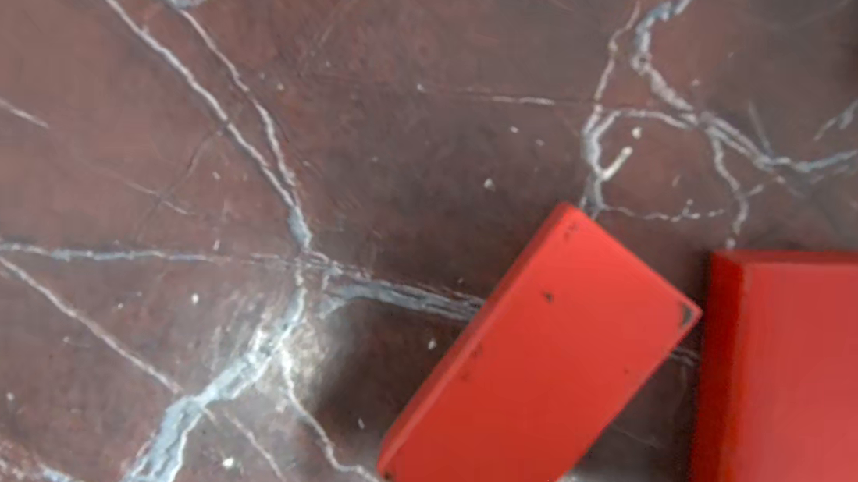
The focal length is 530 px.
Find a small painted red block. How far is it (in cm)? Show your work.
Pixel: (582, 320)
Edges: (465, 331), (596, 437)
Size in pixels = sqrt((596 - 465)^2 + (437 - 331)^2) = 169 px
Physical size ≈ 3.0 cm
Distance from the camera = focal length * physical size / size in pixels = 530 * 3.0 / 169 = 9.4 cm
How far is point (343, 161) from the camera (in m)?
0.106
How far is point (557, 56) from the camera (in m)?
0.099
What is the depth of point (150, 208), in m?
0.110
